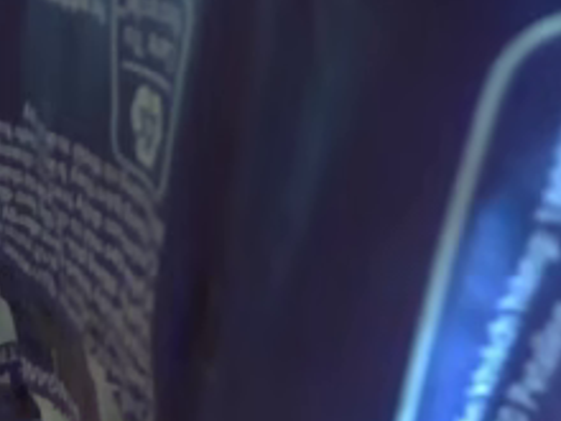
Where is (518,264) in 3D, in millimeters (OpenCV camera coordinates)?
(17, 4, 56)

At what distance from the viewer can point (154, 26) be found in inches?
2.91

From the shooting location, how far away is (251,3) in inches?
2.60

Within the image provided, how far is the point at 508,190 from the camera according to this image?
0.055 meters

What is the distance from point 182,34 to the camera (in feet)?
0.236

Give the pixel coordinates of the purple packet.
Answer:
(325, 164)

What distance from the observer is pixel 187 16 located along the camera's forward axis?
71 mm

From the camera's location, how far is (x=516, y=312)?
0.057m

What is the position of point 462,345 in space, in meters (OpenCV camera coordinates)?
(0.013, 0.010, 0.058)

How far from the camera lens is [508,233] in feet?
0.183

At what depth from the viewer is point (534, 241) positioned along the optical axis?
0.055 m
